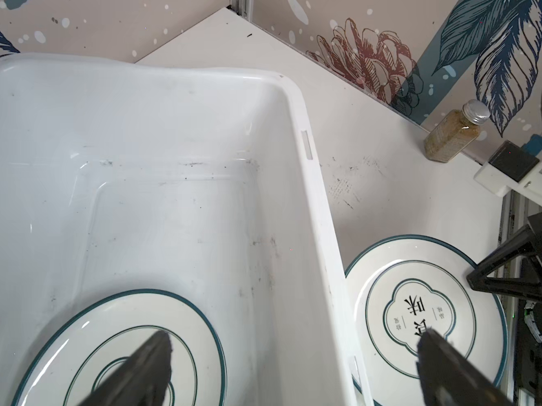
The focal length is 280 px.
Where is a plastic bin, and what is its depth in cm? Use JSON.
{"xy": [106, 177], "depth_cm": 38.0}
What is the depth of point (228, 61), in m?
0.55
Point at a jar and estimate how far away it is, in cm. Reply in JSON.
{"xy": [456, 130], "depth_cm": 47.3}
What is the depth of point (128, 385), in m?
0.07
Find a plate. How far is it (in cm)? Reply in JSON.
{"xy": [103, 334], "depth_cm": 28.3}
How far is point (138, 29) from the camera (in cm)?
48.5
